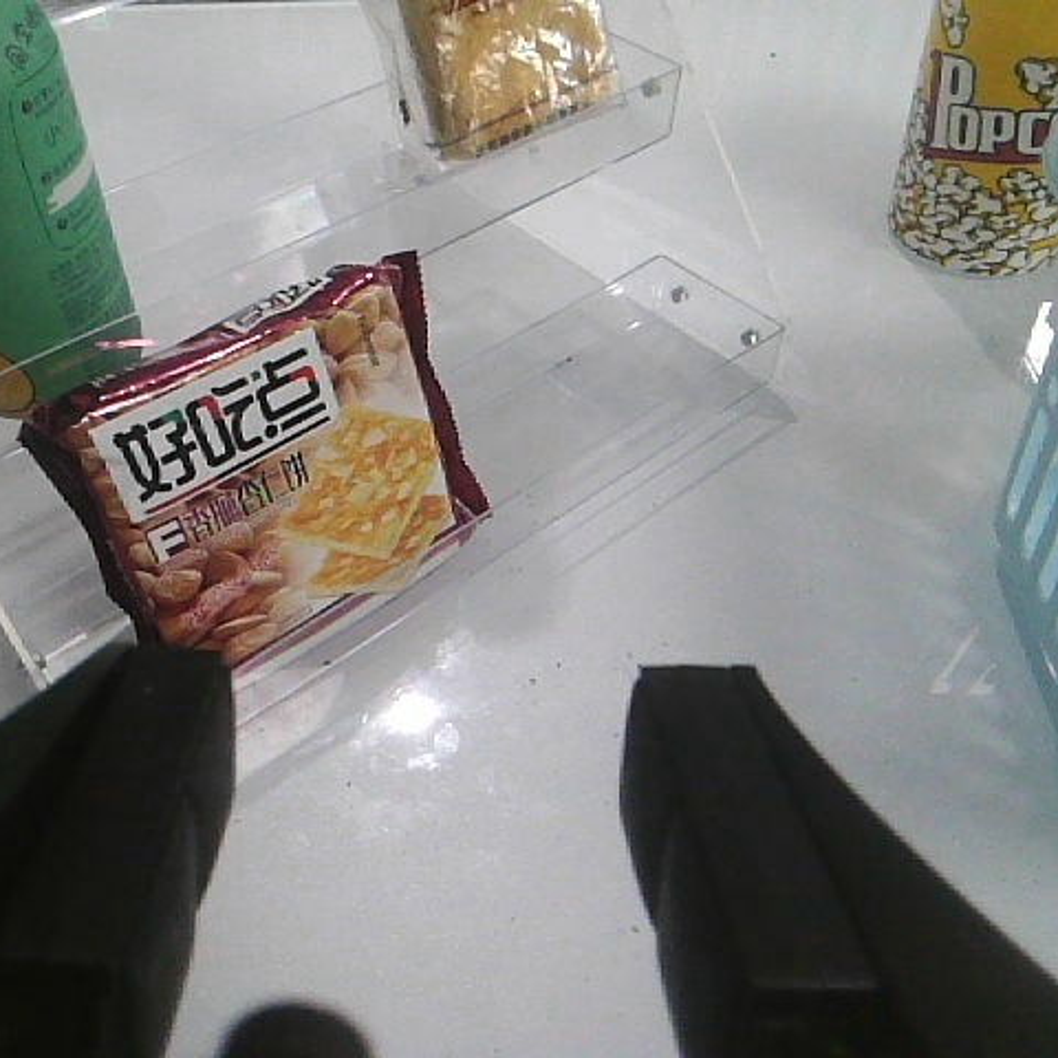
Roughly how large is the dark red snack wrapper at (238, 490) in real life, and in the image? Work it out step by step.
Actual span: about 13.4 cm
Opposite edges: (98, 559), (441, 392)
Span in pixels = sqrt((441 - 98)^2 + (559 - 392)^2) = 381 px
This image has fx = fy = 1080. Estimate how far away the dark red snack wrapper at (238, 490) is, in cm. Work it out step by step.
Distance from the camera = focal length * actual span / span in pixels = 1080 * 13.4 / 381 = 38.0 cm
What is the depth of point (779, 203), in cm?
61.8
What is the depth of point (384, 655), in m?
0.413
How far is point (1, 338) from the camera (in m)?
0.333
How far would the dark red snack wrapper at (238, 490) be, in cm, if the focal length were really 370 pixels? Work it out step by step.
Distance from the camera = focal length * actual span / span in pixels = 370 * 13.4 / 381 = 13.0 cm
